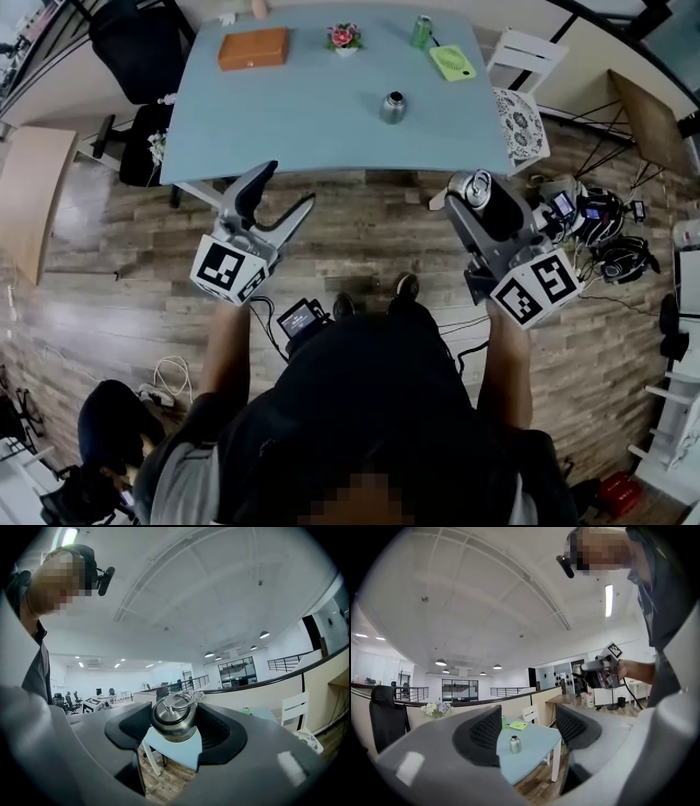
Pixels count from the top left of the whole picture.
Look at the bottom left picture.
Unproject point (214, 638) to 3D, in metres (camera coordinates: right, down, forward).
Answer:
(2.580, -1.567, 4.915)

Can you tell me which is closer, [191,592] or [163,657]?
[191,592]

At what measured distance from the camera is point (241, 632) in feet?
14.44

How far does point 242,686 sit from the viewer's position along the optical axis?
2.725 ft

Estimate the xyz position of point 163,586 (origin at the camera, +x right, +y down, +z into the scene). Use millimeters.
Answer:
(-303, -2077, 1752)

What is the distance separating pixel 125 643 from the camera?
8.215ft

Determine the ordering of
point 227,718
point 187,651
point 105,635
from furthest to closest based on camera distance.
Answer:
point 187,651
point 105,635
point 227,718

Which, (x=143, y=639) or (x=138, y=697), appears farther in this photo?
(x=143, y=639)

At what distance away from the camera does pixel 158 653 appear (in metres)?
3.47

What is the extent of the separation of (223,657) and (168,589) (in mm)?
6497

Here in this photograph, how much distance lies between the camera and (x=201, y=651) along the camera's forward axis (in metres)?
6.07

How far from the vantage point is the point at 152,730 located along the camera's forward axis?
28.30 inches

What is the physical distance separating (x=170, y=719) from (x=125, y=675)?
6671mm

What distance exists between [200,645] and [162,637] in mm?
2876

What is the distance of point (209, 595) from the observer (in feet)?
7.13

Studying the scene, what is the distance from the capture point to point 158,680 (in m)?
5.75

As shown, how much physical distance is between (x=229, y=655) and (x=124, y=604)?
24.405ft
